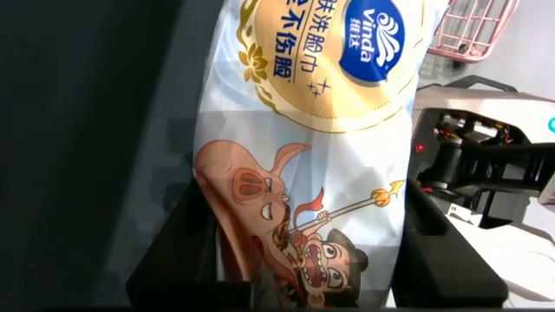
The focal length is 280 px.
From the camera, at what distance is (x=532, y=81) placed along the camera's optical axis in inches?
40.94

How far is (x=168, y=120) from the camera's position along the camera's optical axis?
0.705 feet

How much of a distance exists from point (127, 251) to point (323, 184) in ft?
0.605

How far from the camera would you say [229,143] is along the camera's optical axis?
0.093 m

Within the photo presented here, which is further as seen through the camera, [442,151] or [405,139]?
[442,151]

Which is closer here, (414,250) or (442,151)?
(414,250)

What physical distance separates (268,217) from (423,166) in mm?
914

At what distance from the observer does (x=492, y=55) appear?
1.047 meters

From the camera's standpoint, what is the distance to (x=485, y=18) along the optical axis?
41.02 inches

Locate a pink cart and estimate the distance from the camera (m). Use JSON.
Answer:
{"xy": [473, 25], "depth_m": 1.063}

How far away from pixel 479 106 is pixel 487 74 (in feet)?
0.873

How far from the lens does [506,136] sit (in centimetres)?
86.3

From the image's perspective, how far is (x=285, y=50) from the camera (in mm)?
88

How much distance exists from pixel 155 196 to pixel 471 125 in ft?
3.207

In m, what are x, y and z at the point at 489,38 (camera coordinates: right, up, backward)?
(0.766, 0.440, -1.031)

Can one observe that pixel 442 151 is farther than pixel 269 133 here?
Yes

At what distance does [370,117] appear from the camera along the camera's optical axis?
0.281 ft

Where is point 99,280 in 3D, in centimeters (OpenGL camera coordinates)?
(-12.9, -8.7, -20.8)
